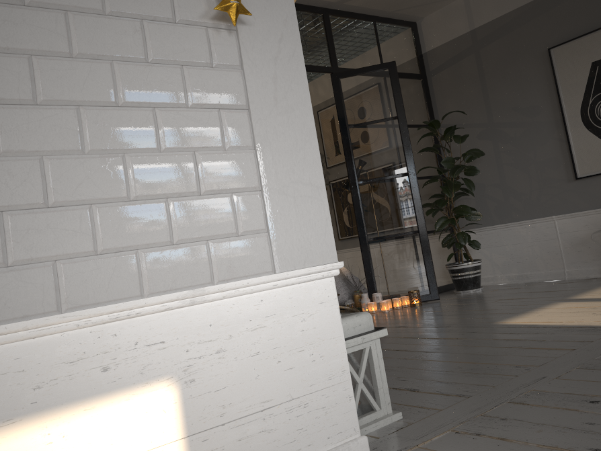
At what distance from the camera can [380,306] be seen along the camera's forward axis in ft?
17.9

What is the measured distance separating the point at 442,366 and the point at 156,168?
1905 mm

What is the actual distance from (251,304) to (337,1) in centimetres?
472

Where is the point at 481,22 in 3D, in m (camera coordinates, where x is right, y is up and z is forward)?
(1.85, 2.07, 5.90)

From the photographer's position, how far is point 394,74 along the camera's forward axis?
18.5 feet

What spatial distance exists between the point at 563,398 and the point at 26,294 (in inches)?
68.6

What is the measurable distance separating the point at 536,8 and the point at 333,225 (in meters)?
3.82

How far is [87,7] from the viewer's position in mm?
1461

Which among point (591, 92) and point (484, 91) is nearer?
point (591, 92)

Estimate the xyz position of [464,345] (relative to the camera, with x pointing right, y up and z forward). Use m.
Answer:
(0.90, -0.65, 3.29)

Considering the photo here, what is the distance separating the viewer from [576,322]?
11.1 feet

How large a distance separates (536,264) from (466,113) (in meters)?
1.71

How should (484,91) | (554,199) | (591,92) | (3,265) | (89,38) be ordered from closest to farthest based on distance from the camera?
(3,265)
(89,38)
(591,92)
(554,199)
(484,91)

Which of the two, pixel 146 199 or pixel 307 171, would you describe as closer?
pixel 146 199

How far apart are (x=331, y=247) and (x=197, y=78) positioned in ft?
2.08

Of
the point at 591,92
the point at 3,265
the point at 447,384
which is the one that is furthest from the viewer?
the point at 591,92

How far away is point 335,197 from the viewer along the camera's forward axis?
7.99 meters

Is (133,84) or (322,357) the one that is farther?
(322,357)

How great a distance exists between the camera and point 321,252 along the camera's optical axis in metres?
1.79

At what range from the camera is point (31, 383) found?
4.31ft

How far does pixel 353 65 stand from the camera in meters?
5.92

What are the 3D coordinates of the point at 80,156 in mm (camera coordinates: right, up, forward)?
(-520, 164, 1411)

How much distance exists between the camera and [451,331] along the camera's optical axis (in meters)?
3.81
